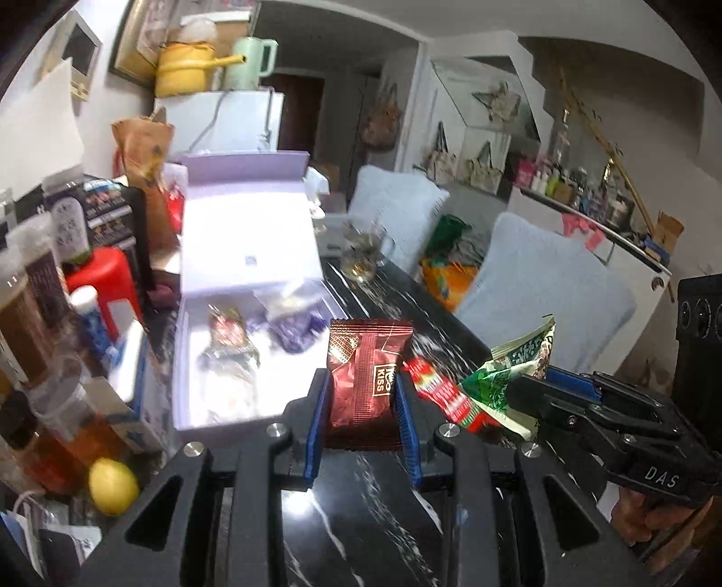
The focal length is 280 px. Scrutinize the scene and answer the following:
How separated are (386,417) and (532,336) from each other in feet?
0.32

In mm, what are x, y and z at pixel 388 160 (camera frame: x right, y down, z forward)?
(240, -1210, 2087)

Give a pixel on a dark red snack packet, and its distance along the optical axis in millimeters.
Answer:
[368, 370], 121 millimeters

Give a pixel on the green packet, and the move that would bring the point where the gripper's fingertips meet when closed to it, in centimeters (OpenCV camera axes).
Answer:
(510, 370), offset (7.9, -0.1, -0.3)

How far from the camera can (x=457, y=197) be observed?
2.29 meters

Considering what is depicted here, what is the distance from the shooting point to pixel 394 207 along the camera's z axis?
0.86m

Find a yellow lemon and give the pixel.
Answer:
(113, 486)

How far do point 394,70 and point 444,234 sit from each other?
61.04 inches

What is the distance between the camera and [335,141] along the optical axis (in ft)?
10.26

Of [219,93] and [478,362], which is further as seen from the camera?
[219,93]

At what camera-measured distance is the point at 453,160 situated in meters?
2.05

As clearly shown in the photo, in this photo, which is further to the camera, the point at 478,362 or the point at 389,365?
the point at 478,362

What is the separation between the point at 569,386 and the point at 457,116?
246.3 cm

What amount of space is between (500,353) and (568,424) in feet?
0.19

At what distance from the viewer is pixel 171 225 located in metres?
0.37

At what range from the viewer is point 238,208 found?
1.354 ft

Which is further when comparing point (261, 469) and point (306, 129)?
point (306, 129)

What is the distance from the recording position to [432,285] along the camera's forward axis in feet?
5.38

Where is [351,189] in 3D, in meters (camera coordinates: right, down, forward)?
(-0.094, -1.311, 2.948)

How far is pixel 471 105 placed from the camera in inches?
71.26
